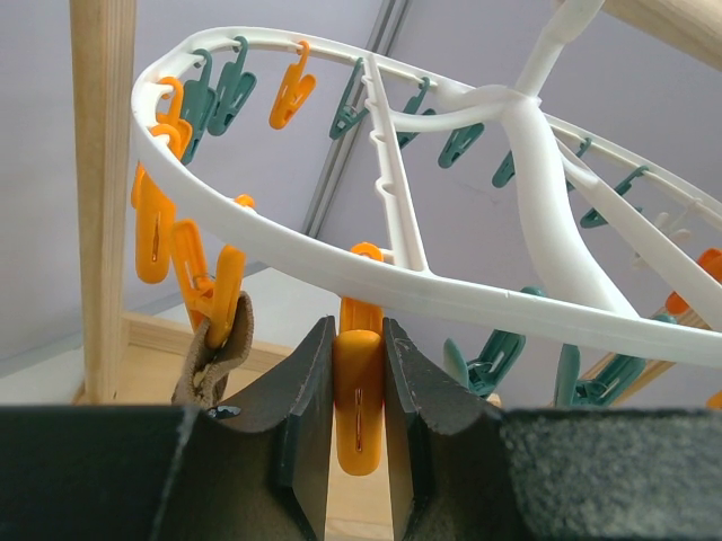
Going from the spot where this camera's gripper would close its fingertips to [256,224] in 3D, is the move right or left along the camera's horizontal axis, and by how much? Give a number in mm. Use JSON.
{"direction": "left", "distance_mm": 30}

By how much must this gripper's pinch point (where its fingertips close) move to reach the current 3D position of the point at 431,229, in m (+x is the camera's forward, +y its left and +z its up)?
(0.590, -0.116, 0.098)

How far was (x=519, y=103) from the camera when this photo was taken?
0.849 ft

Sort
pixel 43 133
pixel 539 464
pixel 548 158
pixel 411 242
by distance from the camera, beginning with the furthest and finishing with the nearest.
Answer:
pixel 43 133 → pixel 548 158 → pixel 411 242 → pixel 539 464

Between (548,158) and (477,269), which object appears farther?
(477,269)

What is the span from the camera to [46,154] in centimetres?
42.2

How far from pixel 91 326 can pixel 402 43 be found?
1.921ft

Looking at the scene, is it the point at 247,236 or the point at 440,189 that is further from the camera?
the point at 440,189

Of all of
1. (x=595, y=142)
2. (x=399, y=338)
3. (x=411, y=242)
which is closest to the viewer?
(x=399, y=338)

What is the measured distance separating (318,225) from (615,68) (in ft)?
1.795

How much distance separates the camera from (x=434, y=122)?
0.895 ft

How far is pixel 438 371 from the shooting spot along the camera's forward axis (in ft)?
0.320

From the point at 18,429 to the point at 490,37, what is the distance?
700mm

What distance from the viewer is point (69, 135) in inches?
16.87

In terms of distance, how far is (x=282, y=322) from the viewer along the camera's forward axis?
72.7 cm

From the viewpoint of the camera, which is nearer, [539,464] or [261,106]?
[539,464]

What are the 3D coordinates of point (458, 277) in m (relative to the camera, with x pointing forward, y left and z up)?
(0.736, -0.159, 0.000)

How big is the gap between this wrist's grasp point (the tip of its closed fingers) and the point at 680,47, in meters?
0.271

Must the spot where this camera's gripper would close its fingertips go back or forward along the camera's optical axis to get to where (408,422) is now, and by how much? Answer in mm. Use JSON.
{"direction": "back", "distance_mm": 84}

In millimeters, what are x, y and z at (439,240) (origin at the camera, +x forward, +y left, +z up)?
(736, -127, 62)

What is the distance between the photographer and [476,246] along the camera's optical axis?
700 millimetres

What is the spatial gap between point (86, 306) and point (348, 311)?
321 mm

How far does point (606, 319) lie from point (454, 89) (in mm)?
204

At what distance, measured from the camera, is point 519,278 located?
26.47 inches

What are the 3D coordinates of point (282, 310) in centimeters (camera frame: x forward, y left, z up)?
(75.0, 13.6, -5.6)

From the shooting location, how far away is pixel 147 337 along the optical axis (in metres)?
0.578

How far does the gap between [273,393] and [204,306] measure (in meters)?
0.086
